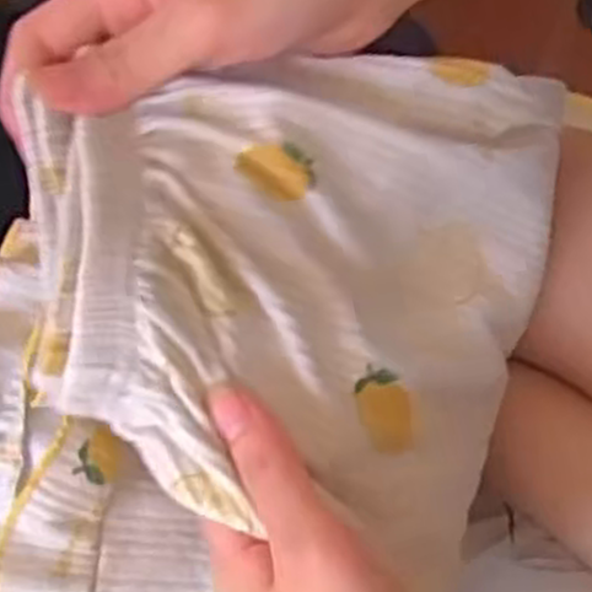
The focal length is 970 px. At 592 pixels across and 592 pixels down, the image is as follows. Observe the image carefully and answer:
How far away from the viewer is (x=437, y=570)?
0.330 metres

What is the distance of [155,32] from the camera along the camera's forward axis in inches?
13.07

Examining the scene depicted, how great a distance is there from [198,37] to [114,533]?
173 millimetres

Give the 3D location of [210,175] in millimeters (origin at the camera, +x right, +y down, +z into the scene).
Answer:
(-27, -38, 331)

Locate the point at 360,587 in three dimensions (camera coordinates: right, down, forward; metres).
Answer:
(0.018, 0.082, 0.265)

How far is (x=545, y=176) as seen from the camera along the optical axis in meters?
0.376

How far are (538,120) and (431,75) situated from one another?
0.159 ft

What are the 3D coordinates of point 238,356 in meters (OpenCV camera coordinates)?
(-0.017, 0.019, 0.307)

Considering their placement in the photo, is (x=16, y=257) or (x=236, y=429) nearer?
(x=236, y=429)

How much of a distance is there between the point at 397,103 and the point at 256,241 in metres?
0.078

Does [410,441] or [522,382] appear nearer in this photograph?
[410,441]

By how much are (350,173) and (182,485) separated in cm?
12.4

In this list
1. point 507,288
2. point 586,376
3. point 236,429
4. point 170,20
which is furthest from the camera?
point 586,376

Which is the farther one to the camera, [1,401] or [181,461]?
[1,401]

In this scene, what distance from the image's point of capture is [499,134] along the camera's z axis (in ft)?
1.212

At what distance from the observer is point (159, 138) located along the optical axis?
339 mm

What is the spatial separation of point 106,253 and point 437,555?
0.494 feet

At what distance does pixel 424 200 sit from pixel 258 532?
0.139m

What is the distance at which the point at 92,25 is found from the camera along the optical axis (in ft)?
1.142

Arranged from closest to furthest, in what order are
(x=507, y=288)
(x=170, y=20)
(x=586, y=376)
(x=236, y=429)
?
1. (x=236, y=429)
2. (x=170, y=20)
3. (x=507, y=288)
4. (x=586, y=376)

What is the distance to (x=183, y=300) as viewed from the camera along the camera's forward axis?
0.308 meters

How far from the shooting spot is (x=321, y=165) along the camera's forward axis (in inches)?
13.39

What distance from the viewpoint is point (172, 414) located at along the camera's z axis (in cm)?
29.8
